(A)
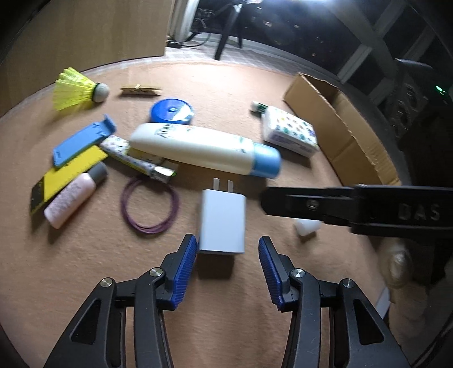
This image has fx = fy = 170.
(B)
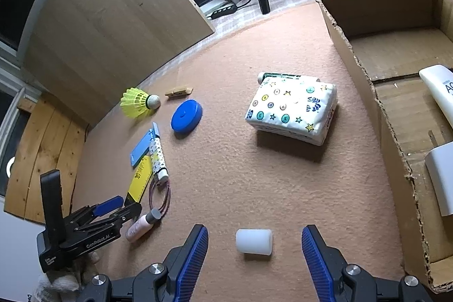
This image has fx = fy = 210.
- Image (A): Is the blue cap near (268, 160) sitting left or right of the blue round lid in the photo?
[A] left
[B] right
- [B]
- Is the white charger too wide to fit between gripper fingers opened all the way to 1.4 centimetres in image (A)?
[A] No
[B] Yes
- [B]
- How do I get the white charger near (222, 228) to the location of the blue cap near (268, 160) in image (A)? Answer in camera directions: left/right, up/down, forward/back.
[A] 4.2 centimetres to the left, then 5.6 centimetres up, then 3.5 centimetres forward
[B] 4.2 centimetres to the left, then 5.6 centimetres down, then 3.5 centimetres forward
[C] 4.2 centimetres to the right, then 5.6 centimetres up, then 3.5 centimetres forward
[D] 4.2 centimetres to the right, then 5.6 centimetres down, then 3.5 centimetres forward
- [C]
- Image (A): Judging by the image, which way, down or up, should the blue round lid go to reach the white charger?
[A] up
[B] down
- [B]
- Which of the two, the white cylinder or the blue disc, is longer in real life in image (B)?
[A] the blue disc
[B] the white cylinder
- [A]
